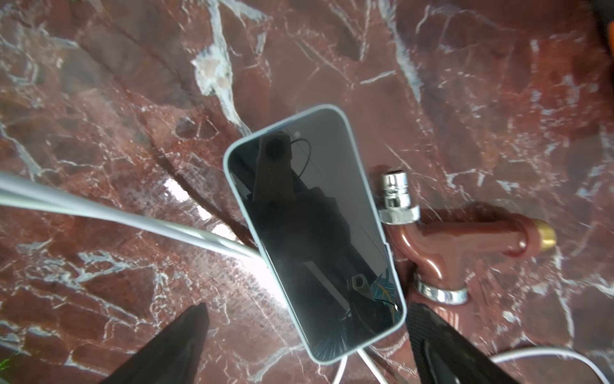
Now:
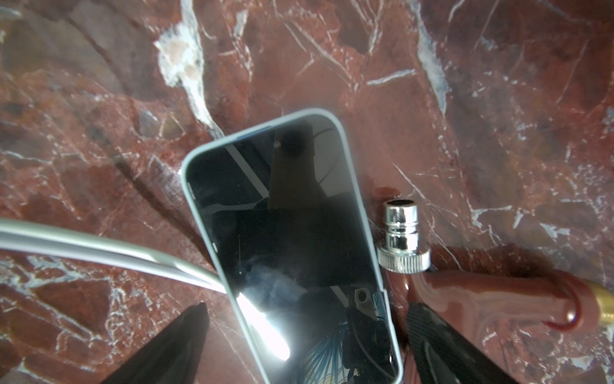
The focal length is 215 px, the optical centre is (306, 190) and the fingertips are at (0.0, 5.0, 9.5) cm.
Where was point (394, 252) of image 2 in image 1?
[391, 209]
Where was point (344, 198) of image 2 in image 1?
[351, 172]
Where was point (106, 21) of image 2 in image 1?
[150, 46]
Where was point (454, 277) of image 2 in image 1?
[438, 226]
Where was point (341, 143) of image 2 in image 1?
[346, 129]
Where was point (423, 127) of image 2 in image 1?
[405, 113]
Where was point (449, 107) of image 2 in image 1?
[422, 96]
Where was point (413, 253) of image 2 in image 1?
[405, 208]
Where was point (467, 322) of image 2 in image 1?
[451, 259]
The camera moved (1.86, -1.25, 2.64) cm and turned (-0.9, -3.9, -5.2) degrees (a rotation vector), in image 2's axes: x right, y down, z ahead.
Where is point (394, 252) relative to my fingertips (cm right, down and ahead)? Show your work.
Match in image 1: (391, 209)
Lens distortion: small
With the camera's turn undone = (391, 209) rotated by (0.9, 3.9, 5.2) degrees = (406, 215)
Disparity in y = 215 − 252 = -37 px
Pixels from centre = 215 − 190 = 25 px
Depth = (focal length × move down − pixels from centre × move ahead) ÷ disparity = (215 × (-1.25) − 25 × 2.64) ÷ (-37) = (-268.75 − 66) ÷ (-37) = -334.75 ÷ (-37) = 9.0 cm
Right of the camera ≈ 3.7 cm
Down from the camera ≈ 2.4 cm
Offset = (right, down, depth) − fingertips = (3.7, 2.4, 9.0) − (0.0, 5.0, 9.5) = (3.7, -2.6, -0.5) cm
Would closing now pinch that exact spot? no
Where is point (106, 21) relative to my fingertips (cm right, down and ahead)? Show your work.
Match in image 1: (150, 46)
Lens distortion: small
With the camera's turn undone = (150, 46) rotated by (0.9, 3.9, 5.2) degrees = (183, 35)
Disparity in x = 183 − 106 = 77 px
Pixels from centre = 183 − 306 = -123 px
Depth = (focal length × move right − pixels from centre × move ahead) ÷ disparity = (215 × 1.86 − (-123) × 2.64) ÷ 77 = (399.9 − (-324.72)) ÷ 77 = 724.62 ÷ 77 = 9.4 cm
Right of the camera ≈ -8.8 cm
Down from the camera ≈ -7.0 cm
Offset = (right, down, depth) − fingertips = (-8.8, -7.0, 9.4) − (0.0, 5.0, 9.5) = (-8.8, -12.0, -0.1) cm
Would closing now pinch that exact spot? no
